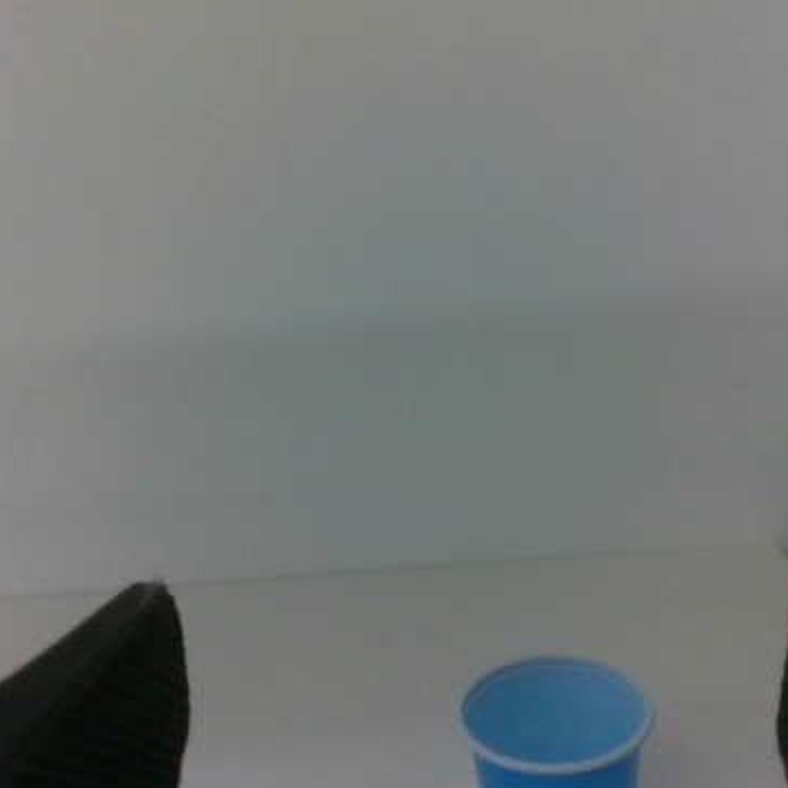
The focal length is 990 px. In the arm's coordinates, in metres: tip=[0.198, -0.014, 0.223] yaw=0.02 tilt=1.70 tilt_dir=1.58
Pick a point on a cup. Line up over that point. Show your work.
Cup: at (559, 723)
Spot straight below the gripper: below the picture
Offset right in the picture ≈ 0.029 m
Offset up in the picture ≈ 0.243 m
Picture right, in the arm's axes = (cos(yaw), sin(yaw)) = (cos(0.02), sin(0.02)) = (1.000, 0.020)
Picture up, in the arm's axes = (-sin(yaw), cos(yaw)) = (-0.020, 1.000)
Move = offset right × picture right + offset up × picture up = 0.029 × (1.000, 0.020) + 0.243 × (-0.020, 1.000) = (0.024, 0.244) m
New position = tip + move = (0.198, -0.014) + (0.024, 0.244) = (0.222, 0.230) m
Length of the move = √(0.024² + 0.244²) = 0.245 m
Lined up before the move (within 0.02 m)? 0.245 ≥ 0.02, so no
